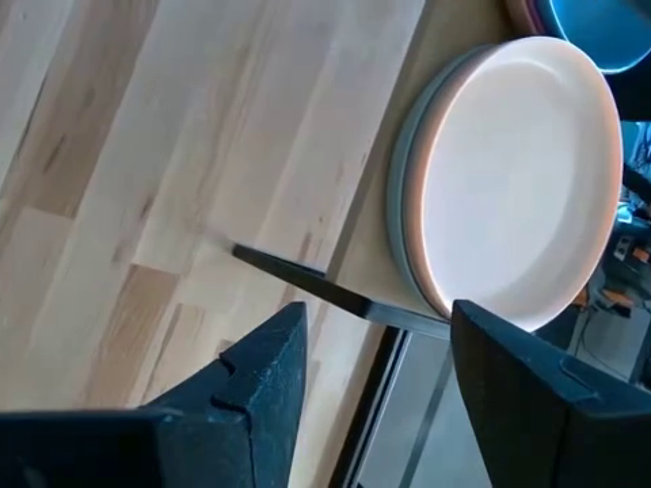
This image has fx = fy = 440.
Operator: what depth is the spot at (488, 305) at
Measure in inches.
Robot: 10.9 inches
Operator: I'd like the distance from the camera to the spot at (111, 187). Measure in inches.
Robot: 12.5 inches
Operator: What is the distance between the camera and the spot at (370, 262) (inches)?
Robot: 10.4 inches
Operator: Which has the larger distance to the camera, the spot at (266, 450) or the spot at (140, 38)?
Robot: the spot at (140, 38)
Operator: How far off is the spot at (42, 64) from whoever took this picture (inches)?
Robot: 11.1 inches
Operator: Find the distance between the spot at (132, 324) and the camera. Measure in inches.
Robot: 13.5 inches
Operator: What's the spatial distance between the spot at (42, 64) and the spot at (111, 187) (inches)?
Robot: 3.4 inches
